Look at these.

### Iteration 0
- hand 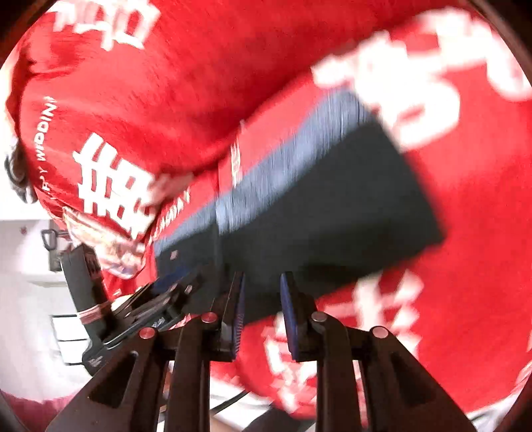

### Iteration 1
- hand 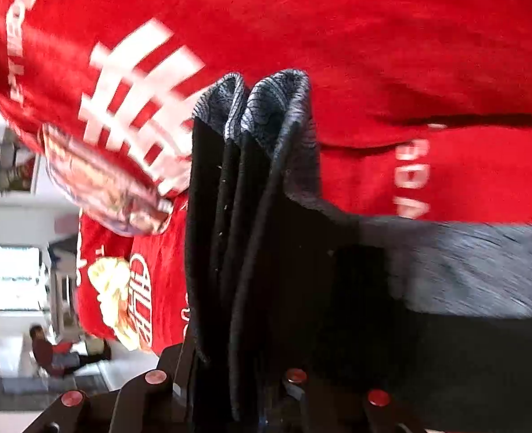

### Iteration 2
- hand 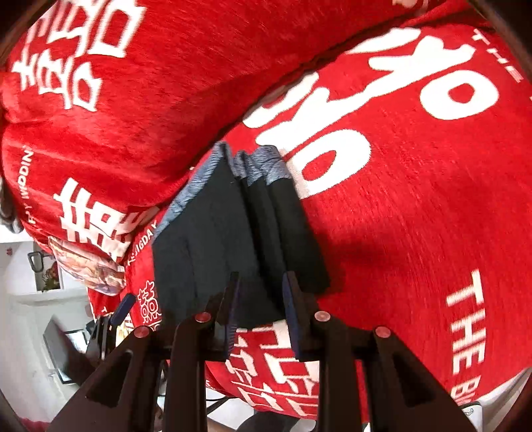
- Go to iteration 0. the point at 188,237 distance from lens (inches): 15.8
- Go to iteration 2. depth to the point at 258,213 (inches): 7.9
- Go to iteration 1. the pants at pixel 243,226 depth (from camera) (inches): 3.3
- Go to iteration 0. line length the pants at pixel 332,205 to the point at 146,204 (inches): 18.8
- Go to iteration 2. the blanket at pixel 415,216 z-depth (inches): 5.7
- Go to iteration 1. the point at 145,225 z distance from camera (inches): 25.2
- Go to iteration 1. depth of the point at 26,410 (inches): 74.9
